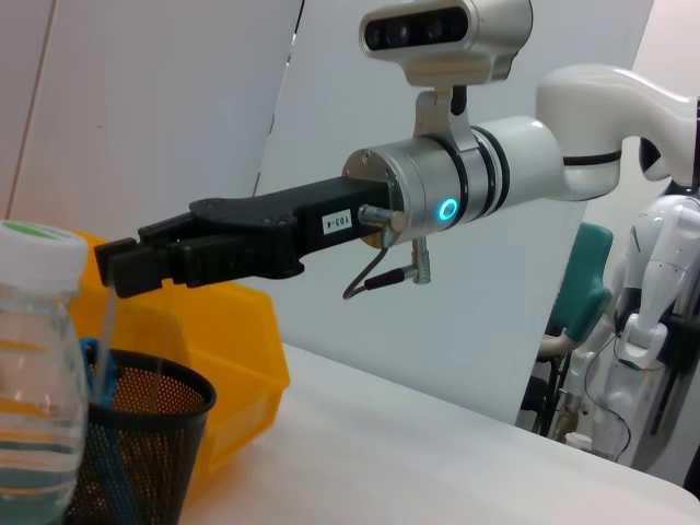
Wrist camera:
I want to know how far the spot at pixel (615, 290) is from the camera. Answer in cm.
I'd estimate 209.5 centimetres.

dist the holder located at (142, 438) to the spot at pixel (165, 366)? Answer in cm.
Roughly 7.4 centimetres.

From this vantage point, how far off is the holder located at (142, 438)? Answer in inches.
11.3 inches or so.

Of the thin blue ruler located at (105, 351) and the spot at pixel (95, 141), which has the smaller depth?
The thin blue ruler located at (105, 351), it seems.

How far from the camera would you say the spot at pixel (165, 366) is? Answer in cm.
The spot at pixel (165, 366) sits about 35.8 centimetres away.

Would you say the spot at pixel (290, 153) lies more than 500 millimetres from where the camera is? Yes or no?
Yes.

